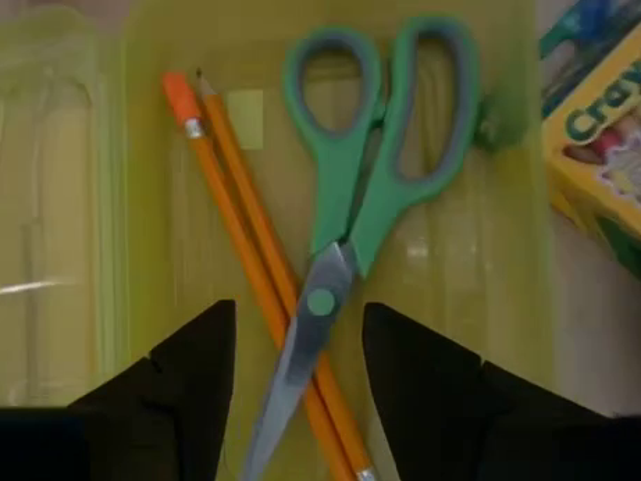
Is the shortest distance from the scissors located at (x=348, y=239) to the gripper's pointing ray at most 9 millimetres? -> no
In the image, which vertical direction moves the gripper away from the orange pencil located at (x=181, y=96)? -> down
Say right or left: which way should the orange pencil located at (x=181, y=96) move to be centred horizontally in this photo? -> right
